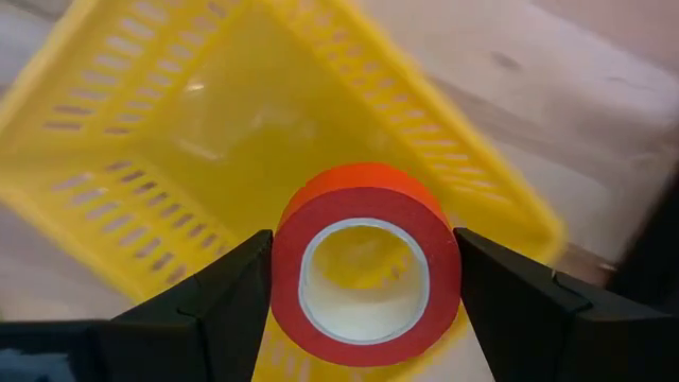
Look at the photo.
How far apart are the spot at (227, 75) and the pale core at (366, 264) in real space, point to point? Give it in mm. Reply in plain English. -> Straight-line distance, the spot at (227, 75) to the pale core at (366, 264): 111 mm.
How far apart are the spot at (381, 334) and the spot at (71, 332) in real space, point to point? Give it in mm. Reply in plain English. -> Straight-line distance, the spot at (381, 334) to the spot at (71, 332): 89 mm.
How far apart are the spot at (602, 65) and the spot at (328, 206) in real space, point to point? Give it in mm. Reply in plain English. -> Straight-line distance, the spot at (602, 65) to the spot at (328, 206): 148 mm.
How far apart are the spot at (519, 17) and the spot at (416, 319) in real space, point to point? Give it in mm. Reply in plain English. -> Straight-line distance, the spot at (519, 17) to the spot at (416, 319): 135 mm.
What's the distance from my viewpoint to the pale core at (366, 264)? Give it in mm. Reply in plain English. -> The pale core at (366, 264) has a depth from the camera of 175 mm.
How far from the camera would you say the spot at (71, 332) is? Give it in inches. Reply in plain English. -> The camera sees the spot at (71, 332) at a depth of 1.3 in.
